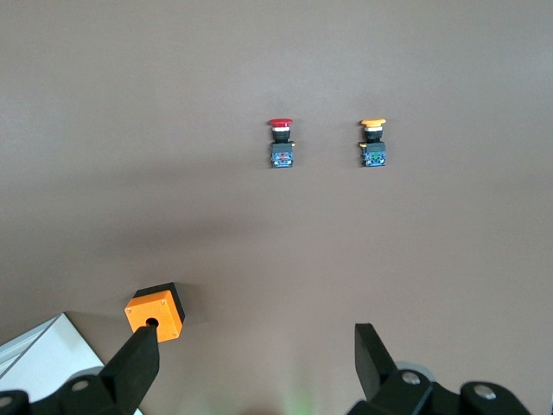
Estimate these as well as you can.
The distance of the surface at (364, 105) from the surface at (271, 51) is about 7 in.
Relative to the surface at (271, 51), the surface at (391, 290) is further back by 5 in.
The vector from the surface at (412, 150) to the surface at (163, 162) has a length of 17 in.
